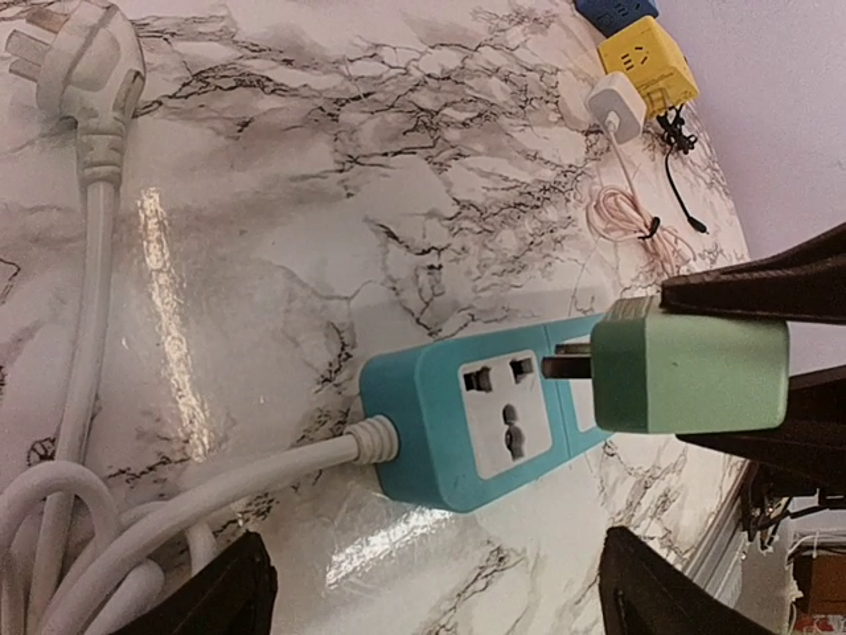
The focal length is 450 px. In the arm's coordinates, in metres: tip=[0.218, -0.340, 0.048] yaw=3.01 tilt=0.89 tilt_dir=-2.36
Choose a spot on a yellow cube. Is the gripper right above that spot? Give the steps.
Yellow cube: pixel (641, 52)
Where the gripper would land: (353, 526)
Error right in the image ≈ 0.214 m
Error up in the image ≈ 0.307 m
Image right, in the arm's axes = (cos(yaw), sin(yaw)) = (cos(3.01), sin(3.01)) = (-0.991, 0.131)
Image up, in the arm's axes = (-sin(yaw), cos(yaw)) = (-0.131, -0.991)
Move = error right * image right + error up * image up = 0.214 * (-0.991, 0.131) + 0.307 * (-0.131, -0.991) = (-0.252, -0.276) m
Goal = tip + move = (0.218, -0.340) + (-0.252, -0.276) = (-0.034, -0.616) m
Distance to move = sqrt((-0.252)^2 + (-0.276)^2) = 0.374 m
Lined up (within 0.02 m)? 0.374 >= 0.02, so no
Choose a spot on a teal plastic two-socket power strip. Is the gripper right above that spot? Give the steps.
Teal plastic two-socket power strip: pixel (415, 386)
Where the gripper would land: (353, 526)
Error right in the image ≈ 0.004 m
Error up in the image ≈ 0.042 m
Image right, in the arm's axes = (cos(yaw), sin(yaw)) = (cos(3.01), sin(3.01)) = (-0.991, 0.131)
Image up, in the arm's axes = (-sin(yaw), cos(yaw)) = (-0.131, -0.991)
Move = error right * image right + error up * image up = 0.004 * (-0.991, 0.131) + 0.042 * (-0.131, -0.991) = (-0.009, -0.041) m
Goal = tip + move = (0.218, -0.340) + (-0.009, -0.041) = (0.209, -0.381) m
Distance to move = sqrt((-0.009)^2 + (-0.041)^2) = 0.042 m
Lined up (within 0.02 m)? 0.042 >= 0.02, so no
